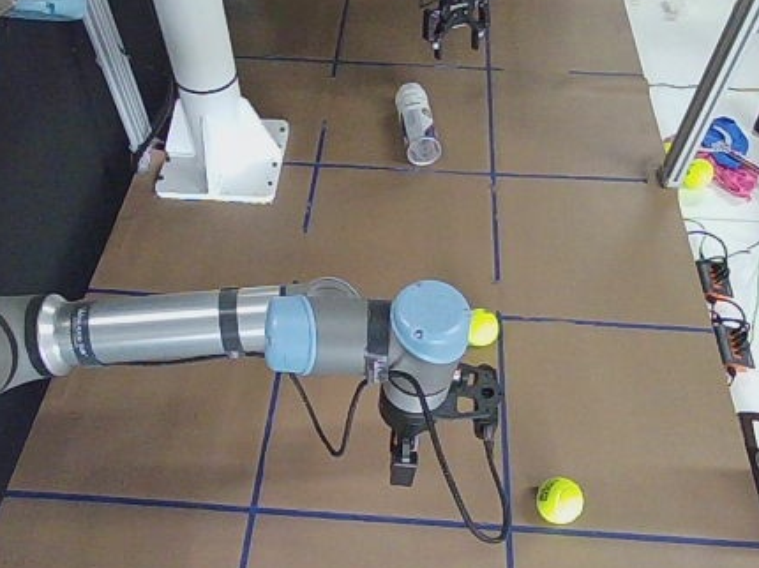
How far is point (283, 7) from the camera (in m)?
1.858
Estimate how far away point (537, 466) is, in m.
1.062
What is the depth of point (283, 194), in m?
1.427
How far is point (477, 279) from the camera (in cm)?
128.6
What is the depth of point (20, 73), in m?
1.132
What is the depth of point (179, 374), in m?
1.164
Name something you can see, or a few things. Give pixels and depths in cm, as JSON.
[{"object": "clear tennis ball can", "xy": [424, 145], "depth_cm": 149.6}, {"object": "blue plastic toy", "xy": [726, 133], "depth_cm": 168.5}, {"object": "black orange power strip", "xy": [735, 344], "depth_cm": 128.1}, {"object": "aluminium frame post", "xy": [742, 34], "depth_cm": 113.6}, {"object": "white pedestal column", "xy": [216, 149], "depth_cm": 136.9}, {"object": "pink plastic toy", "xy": [729, 177], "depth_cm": 157.3}]
